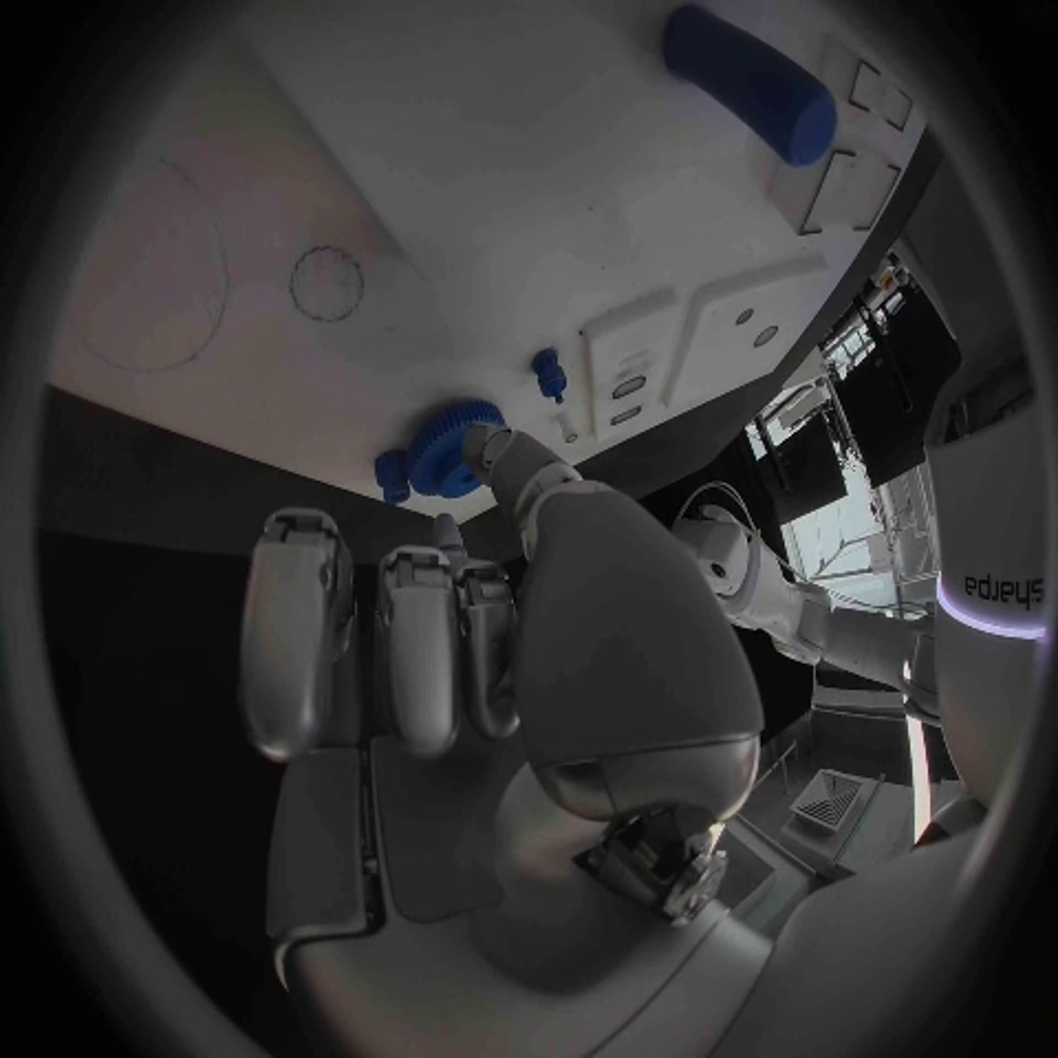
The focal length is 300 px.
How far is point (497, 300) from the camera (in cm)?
10.0
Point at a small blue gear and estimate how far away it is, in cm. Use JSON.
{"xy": [435, 457], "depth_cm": 15.0}
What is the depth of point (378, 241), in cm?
6.3
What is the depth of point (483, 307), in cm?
10.1
